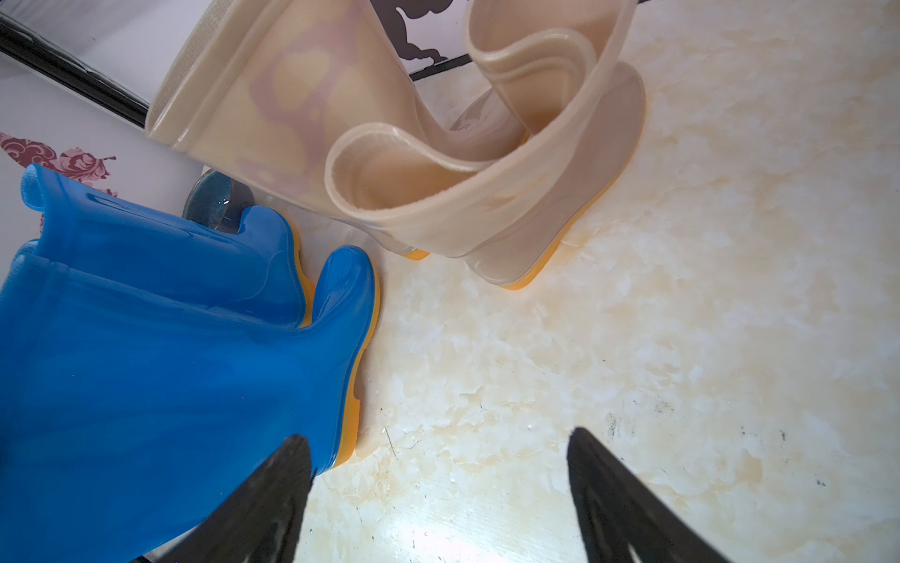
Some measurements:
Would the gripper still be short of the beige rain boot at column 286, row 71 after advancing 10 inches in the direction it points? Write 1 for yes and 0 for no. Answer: 0
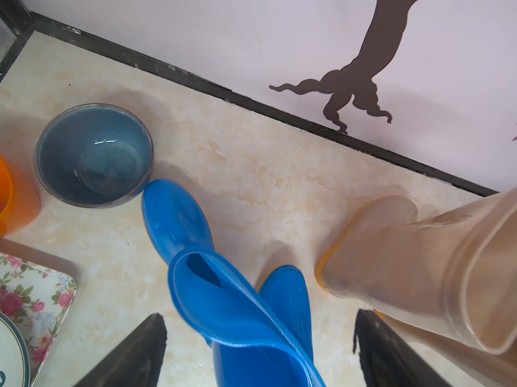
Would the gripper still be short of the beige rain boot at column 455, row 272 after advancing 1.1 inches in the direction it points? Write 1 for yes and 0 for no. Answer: 1
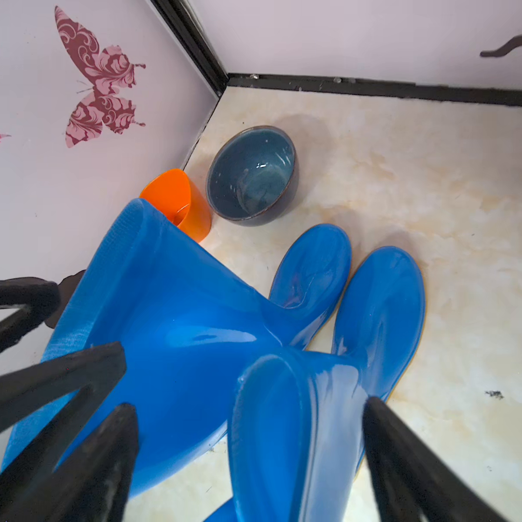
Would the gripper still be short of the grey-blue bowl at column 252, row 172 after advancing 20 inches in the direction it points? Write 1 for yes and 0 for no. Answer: 0
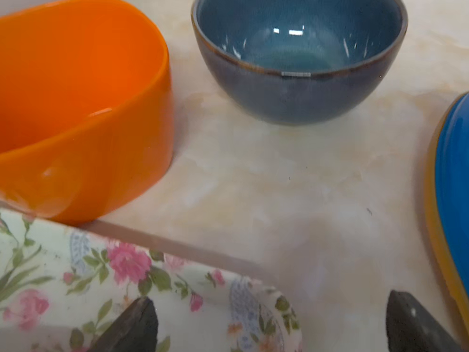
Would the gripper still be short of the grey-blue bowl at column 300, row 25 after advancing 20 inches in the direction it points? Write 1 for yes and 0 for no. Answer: 0
